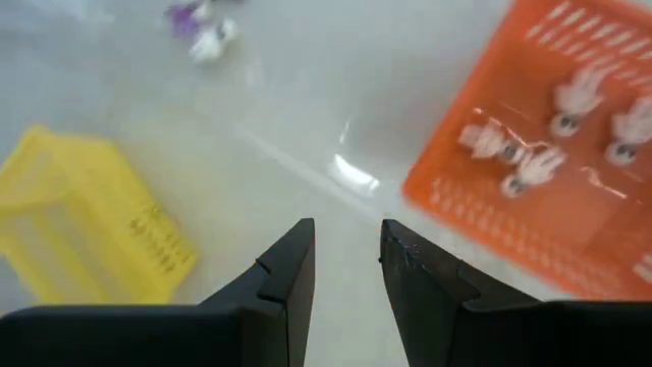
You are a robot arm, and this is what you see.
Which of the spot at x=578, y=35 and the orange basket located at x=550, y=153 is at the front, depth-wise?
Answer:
The spot at x=578, y=35
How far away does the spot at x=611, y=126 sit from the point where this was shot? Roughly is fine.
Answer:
~0.18 meters
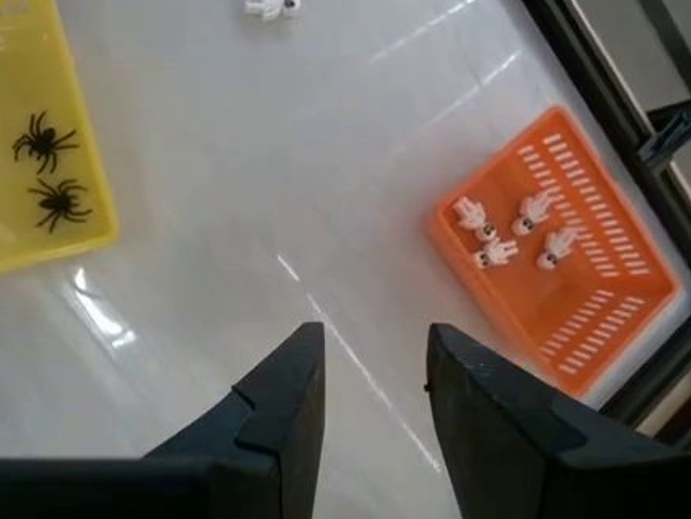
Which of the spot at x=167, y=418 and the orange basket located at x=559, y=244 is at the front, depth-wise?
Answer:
The spot at x=167, y=418
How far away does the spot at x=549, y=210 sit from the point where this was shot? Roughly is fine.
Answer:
~0.37 meters
